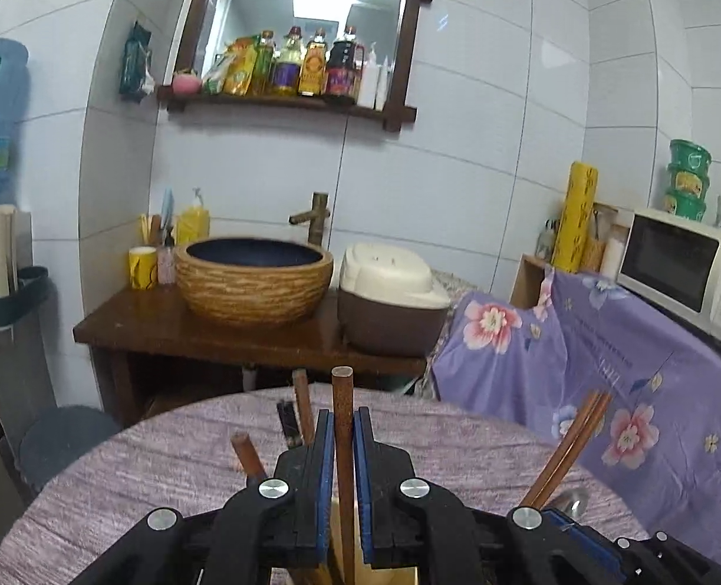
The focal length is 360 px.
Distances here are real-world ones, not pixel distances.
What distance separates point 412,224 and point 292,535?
44.28 inches

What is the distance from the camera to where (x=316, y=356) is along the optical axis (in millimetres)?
701

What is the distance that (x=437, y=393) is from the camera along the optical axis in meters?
0.748

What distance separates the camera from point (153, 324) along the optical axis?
693 millimetres

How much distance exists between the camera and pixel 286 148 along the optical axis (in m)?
1.011

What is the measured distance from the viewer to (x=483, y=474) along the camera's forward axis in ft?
1.389

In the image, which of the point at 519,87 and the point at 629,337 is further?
the point at 519,87

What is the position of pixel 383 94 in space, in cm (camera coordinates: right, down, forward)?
(7.3, -58.6, 95.3)

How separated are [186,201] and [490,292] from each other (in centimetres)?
107.7

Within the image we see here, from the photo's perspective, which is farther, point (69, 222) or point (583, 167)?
point (583, 167)

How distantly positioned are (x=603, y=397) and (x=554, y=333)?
85.0cm

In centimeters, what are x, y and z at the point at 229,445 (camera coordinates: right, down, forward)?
(-16.7, 19.2, 40.8)

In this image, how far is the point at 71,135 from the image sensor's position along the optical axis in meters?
0.539

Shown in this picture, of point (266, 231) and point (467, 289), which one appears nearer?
point (467, 289)

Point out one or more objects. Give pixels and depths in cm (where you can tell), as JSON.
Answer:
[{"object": "microwave", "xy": [691, 267]}, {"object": "rice cooker", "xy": [391, 297], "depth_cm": 66.9}, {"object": "woven basin", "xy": [255, 279], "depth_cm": 68.0}, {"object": "round purple table", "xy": [155, 497], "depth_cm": 29.9}, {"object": "brown chopstick", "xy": [342, 403], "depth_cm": 11.7}, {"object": "wooden counter", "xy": [202, 332], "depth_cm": 70.2}]

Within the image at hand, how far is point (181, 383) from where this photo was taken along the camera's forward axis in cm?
90.6

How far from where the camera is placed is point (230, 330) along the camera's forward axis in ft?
2.388

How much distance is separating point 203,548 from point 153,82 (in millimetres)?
971
